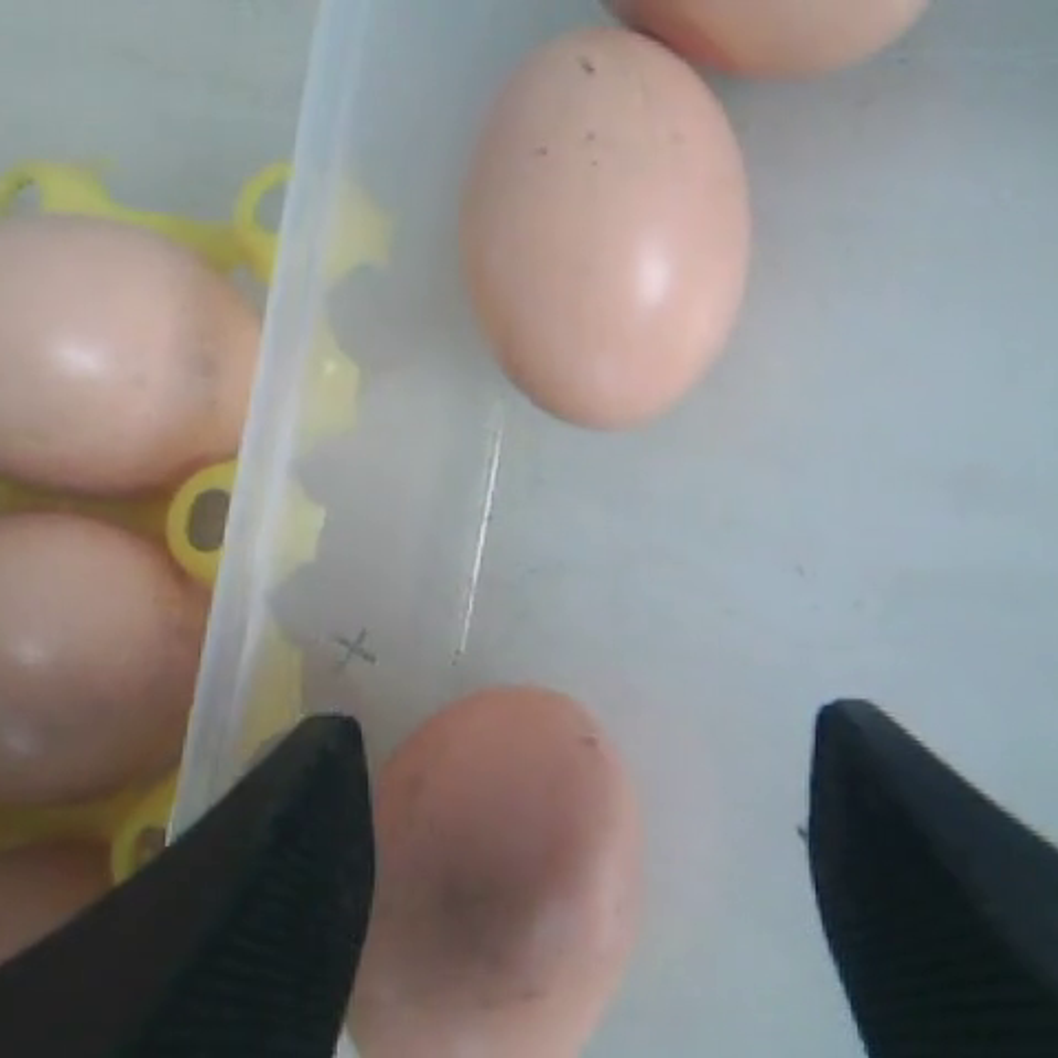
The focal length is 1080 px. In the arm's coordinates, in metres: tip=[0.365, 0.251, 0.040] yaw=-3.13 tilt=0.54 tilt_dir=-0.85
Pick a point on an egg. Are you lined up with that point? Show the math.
Egg: pixel (503, 858)
Spot straight below the gripper: (706, 712)
Error right in the picture ≈ -0.016 m
Error up in the picture ≈ -0.013 m
Picture right, in the arm's axes = (cos(yaw), sin(yaw)) = (cos(-3.13), sin(-3.13)) = (-1.000, -0.012)
Picture up, in the arm's axes = (-sin(yaw), cos(yaw)) = (0.012, -1.000)
Move = error right × picture right + error up × picture up = -0.016 × (-1.000, -0.012) + (-0.013) × (0.012, -1.000) = (0.016, 0.013) m
Goal = tip + move = (0.365, 0.251) + (0.016, 0.013) = (0.381, 0.264) m
Distance to move = √(0.016² + 0.013²) = 0.021 m
Lined up (within 0.02 m)? 0.021 ≥ 0.02, so no
